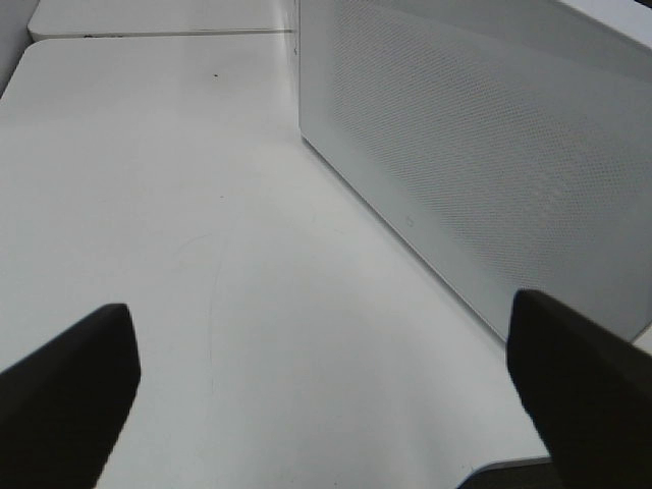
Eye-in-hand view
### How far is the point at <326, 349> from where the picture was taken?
Approximately 39.7 cm.

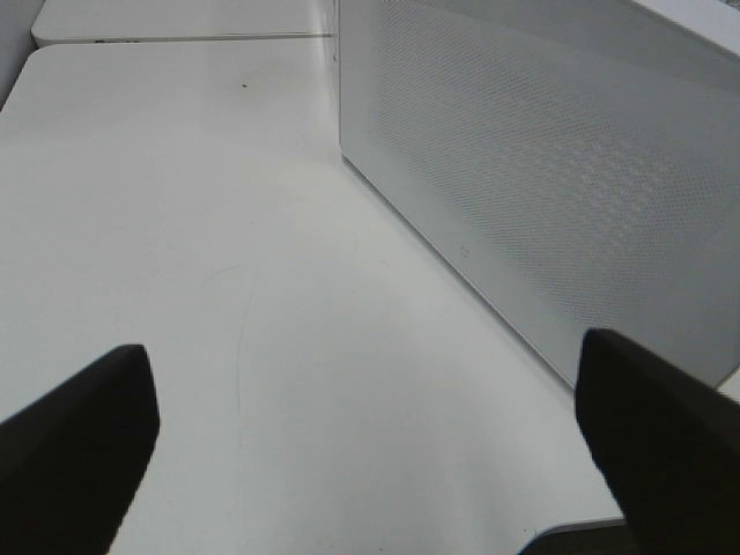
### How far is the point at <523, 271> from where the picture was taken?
Approximately 38.9 cm.

